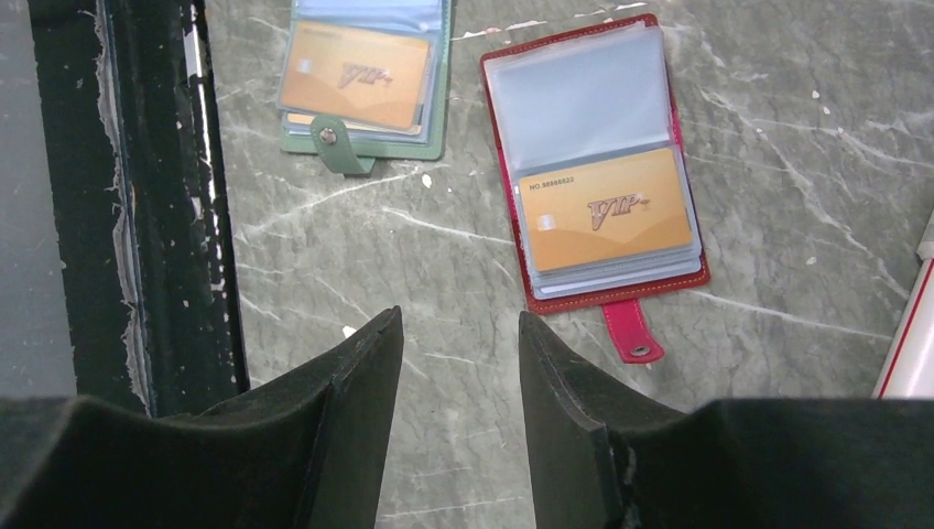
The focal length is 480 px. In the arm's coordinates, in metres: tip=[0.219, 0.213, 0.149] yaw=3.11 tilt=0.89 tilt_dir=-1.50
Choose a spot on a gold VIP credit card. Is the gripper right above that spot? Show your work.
Gold VIP credit card: pixel (605, 206)
Going straight down, the gripper lands at: (497, 297)
Gap right in the picture ≈ 0.061 m
Gap up in the picture ≈ 0.051 m
Picture right, in the arm's axes = (cos(yaw), sin(yaw)) = (cos(3.11), sin(3.11)) = (-1.000, 0.032)
Picture up, in the arm's axes = (-sin(yaw), cos(yaw)) = (-0.032, -1.000)
Move = gap right × picture right + gap up × picture up = 0.061 × (-1.000, 0.032) + 0.051 × (-0.032, -1.000) = (-0.063, -0.049) m
New position = tip + move = (0.219, 0.213) + (-0.063, -0.049) = (0.156, 0.164) m
Length of the move = √((-0.063)² + (-0.049)²) = 0.080 m
Lined up (within 0.02 m)? 0.080 ≥ 0.02, so no
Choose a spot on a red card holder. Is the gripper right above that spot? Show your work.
Red card holder: pixel (627, 327)
Going straight down, the gripper lands at: (497, 297)
Gap right in the picture ≈ 0.075 m
Gap up in the picture ≈ -0.017 m
Picture right, in the arm's axes = (cos(yaw), sin(yaw)) = (cos(3.11), sin(3.11)) = (-1.000, 0.032)
Picture up, in the arm's axes = (-sin(yaw), cos(yaw)) = (-0.032, -1.000)
Move = gap right × picture right + gap up × picture up = 0.075 × (-1.000, 0.032) + (-0.017) × (-0.032, -1.000) = (-0.074, 0.019) m
New position = tip + move = (0.219, 0.213) + (-0.074, 0.019) = (0.145, 0.232) m
Length of the move = √((-0.074)² + 0.019²) = 0.076 m
Lined up (within 0.02 m)? 0.076 ≥ 0.02, so no
